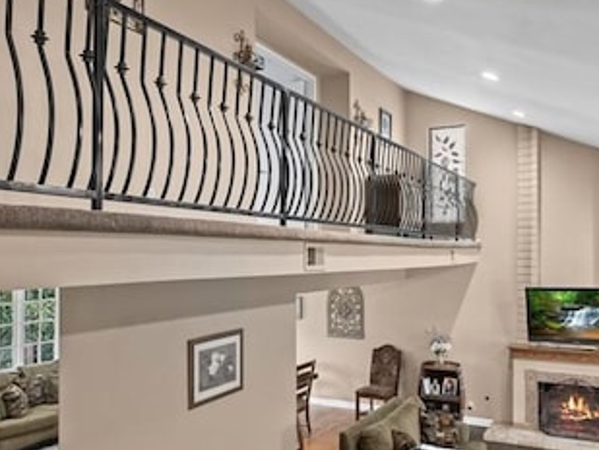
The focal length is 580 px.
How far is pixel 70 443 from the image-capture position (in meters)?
3.49

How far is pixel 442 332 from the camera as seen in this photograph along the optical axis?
27.8 ft

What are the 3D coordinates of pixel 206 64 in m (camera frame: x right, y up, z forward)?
(-0.73, 1.28, 4.91)

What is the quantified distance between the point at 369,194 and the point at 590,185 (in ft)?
13.4

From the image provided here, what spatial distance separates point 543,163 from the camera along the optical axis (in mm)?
8010

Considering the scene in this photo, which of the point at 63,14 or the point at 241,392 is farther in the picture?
the point at 241,392

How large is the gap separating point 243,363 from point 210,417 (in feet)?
1.88

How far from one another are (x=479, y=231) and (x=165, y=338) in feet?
18.2

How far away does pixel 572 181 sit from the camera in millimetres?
7831

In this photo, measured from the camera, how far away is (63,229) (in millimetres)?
2036

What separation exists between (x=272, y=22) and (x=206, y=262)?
3902 mm

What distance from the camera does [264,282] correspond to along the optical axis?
5.25 m

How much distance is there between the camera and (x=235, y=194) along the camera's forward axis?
533 cm

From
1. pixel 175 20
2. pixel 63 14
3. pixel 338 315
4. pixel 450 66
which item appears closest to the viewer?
pixel 63 14

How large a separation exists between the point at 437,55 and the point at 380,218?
1.59 m

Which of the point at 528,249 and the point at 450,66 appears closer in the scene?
the point at 450,66

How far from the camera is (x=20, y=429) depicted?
6663mm

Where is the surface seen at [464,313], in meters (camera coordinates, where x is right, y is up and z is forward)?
(2.44, -1.31, 8.38)

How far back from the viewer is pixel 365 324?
908 centimetres

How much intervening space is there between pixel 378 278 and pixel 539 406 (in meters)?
3.53

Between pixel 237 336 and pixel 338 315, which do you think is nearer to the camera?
pixel 237 336

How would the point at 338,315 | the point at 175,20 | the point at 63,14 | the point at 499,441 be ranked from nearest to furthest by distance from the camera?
the point at 63,14 → the point at 175,20 → the point at 499,441 → the point at 338,315

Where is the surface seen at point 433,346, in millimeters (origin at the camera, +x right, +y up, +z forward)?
(1915, -1731, 8092)
